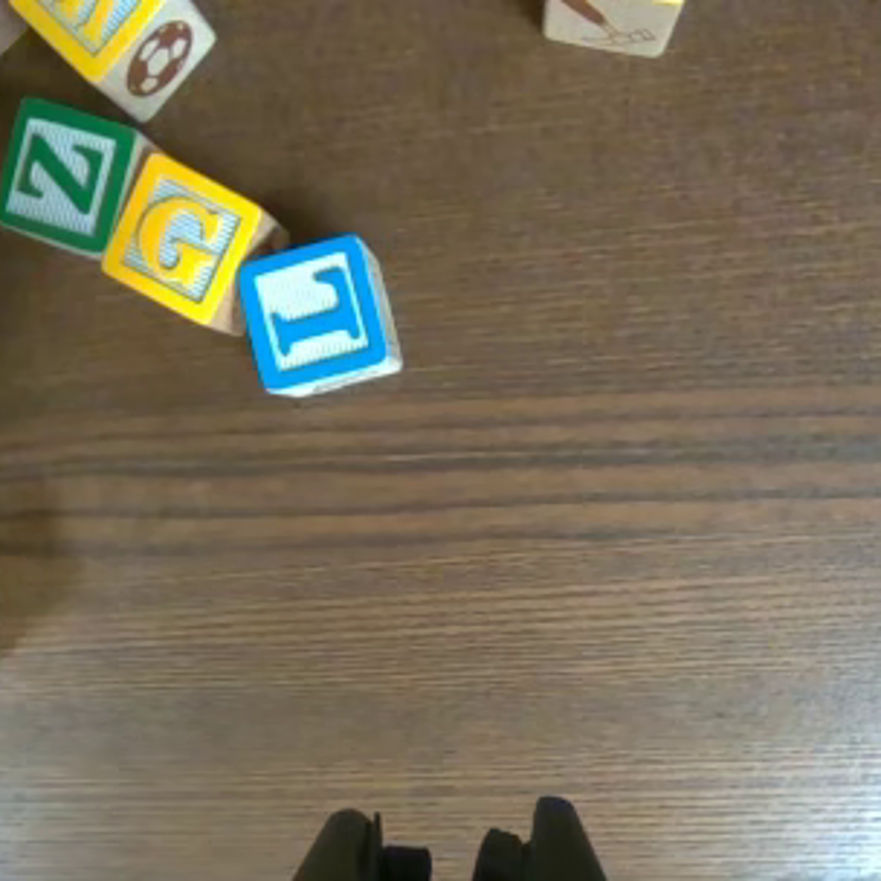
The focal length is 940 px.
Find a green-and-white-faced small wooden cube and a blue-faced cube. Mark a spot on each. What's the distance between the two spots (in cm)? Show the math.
Green-and-white-faced small wooden cube: pixel (79, 155), depth ≈ 22.0 cm
Blue-faced cube: pixel (317, 305), depth ≈ 21.7 cm
Difference in the image plane ≈ 6.7 cm
Depth difference = 22.0 - 21.7 = 0.3 cm
Total distance = sqrt(difference in the image plane^2 + depth difference^2) = sqrt(6.7^2 + 0.3^2) = 6.7 cm
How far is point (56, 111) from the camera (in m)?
0.220
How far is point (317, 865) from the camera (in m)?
0.079
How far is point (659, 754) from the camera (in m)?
0.248
